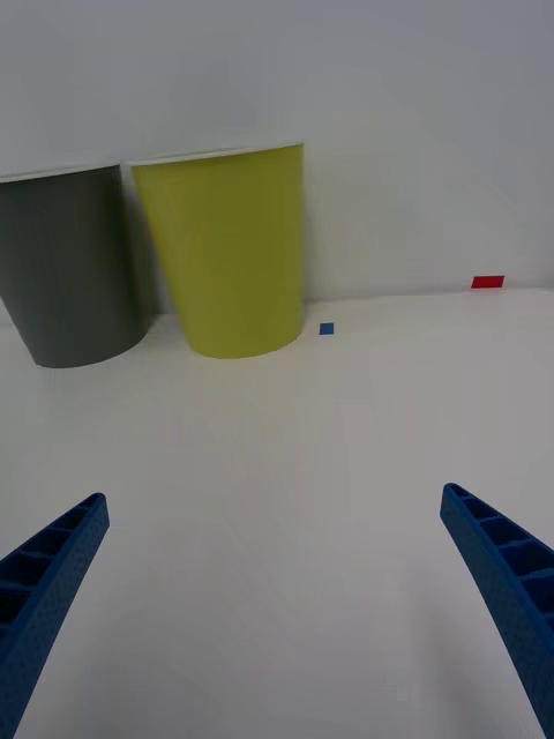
Input: Estimate how far from the lens the light green bin located at column 231, row 248 is. Report lengths in inches. Format: JSON
Output: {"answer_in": 19.0}
Input: Measure the light green bin located at column 231, row 248 to the gray bin located at column 72, row 267, straight line. Report lengths in inches. Format: JSON
Output: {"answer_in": 7.5}
Input: Edge to edge, how wide is the light green bin located at column 231, row 248 (inches)? Format: JSON
Output: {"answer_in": 6.9}
Input: How much distance separates the camera from the gray bin located at column 72, row 267 (inches)? Format: JSON
Output: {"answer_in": 20.4}
